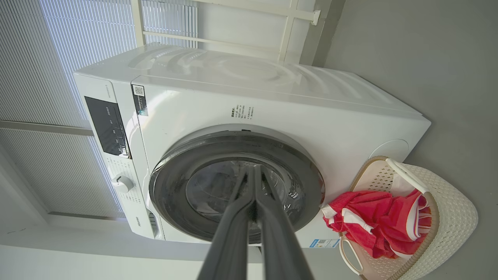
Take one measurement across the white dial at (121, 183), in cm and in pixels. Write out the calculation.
Physical size ≈ 5.6 cm
Edge pixels: (115, 176), (128, 191)
Apparent size = √((128 - 115)² + (191 - 176)²) = 20 px
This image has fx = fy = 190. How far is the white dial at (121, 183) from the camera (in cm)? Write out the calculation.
Depth = focal length × physical size / apparent size = 190 × 5.6 / 20 = 53.2 cm
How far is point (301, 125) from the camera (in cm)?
42.7
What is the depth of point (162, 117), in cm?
41.9
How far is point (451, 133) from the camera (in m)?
0.397
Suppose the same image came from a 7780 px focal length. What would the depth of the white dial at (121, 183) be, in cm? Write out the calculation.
Depth = focal length × physical size / apparent size = 7780 × 5.6 / 20 = 2178.4 cm
